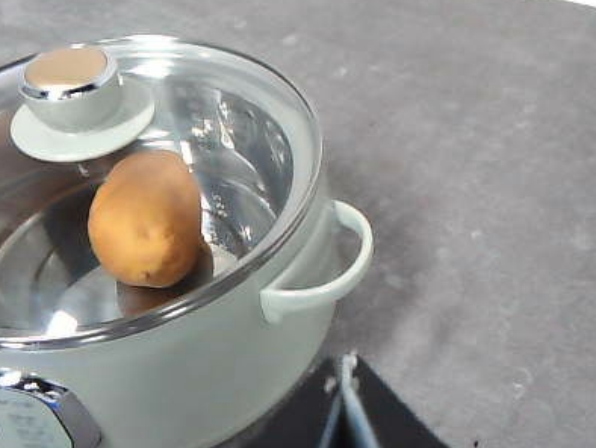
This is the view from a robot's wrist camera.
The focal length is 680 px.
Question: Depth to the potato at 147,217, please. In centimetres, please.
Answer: Approx. 39.0 cm

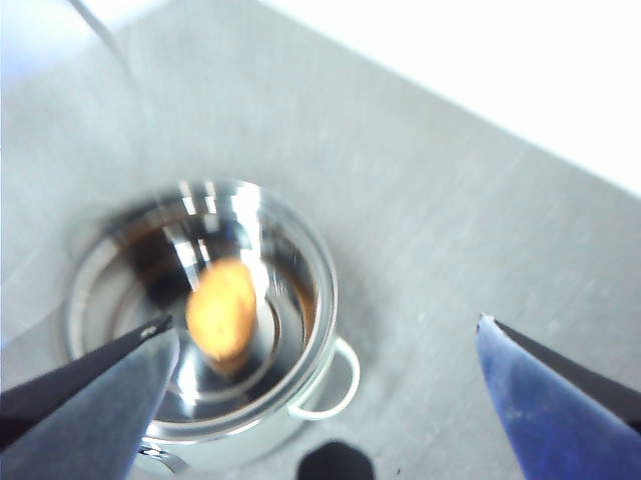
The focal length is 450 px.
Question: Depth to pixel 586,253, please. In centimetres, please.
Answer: Approx. 60.1 cm

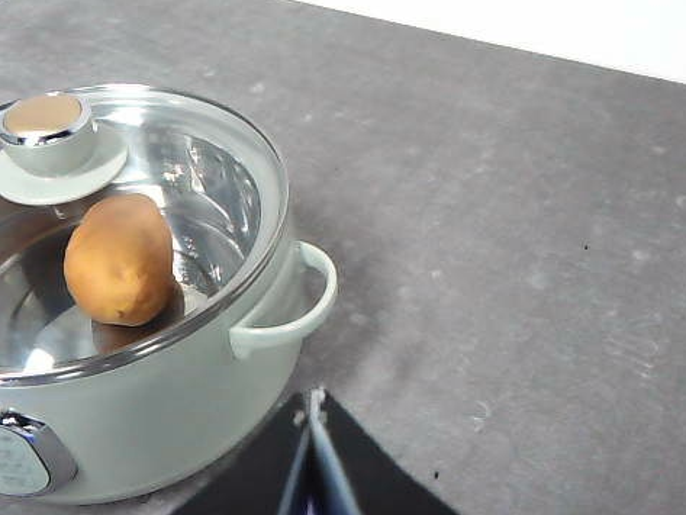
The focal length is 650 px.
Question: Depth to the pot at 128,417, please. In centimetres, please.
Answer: Approx. 30.7 cm

